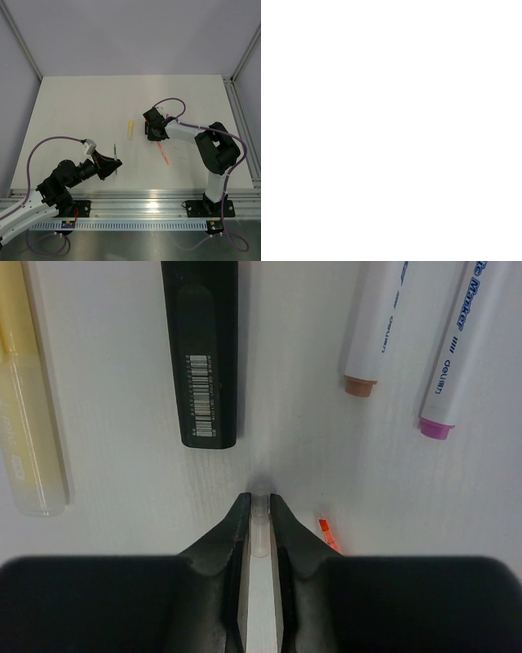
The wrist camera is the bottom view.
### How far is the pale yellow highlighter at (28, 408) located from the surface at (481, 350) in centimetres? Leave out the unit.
18.7

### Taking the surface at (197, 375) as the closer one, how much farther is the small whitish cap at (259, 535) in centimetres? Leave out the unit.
3.5

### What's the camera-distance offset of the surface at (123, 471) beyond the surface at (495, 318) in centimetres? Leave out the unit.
4.1

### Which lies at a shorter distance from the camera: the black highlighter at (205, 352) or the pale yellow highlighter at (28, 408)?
black highlighter

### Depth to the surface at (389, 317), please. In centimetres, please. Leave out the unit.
11.2

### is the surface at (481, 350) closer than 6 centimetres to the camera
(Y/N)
N

